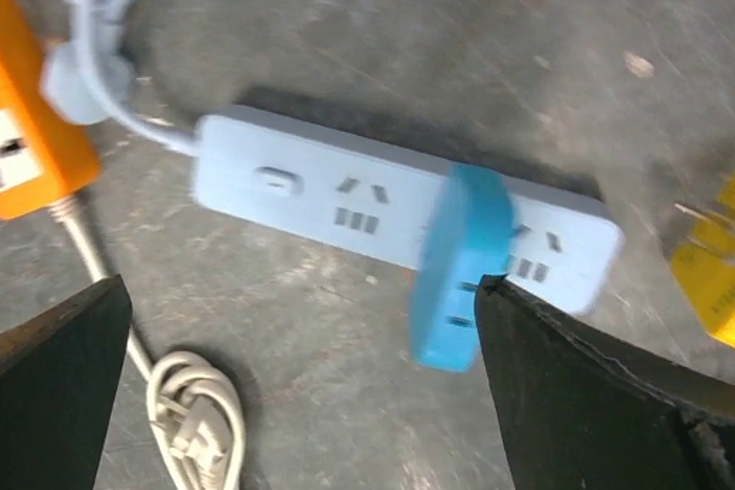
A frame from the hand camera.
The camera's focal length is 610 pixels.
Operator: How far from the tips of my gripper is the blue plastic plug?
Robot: 6.1 centimeters.
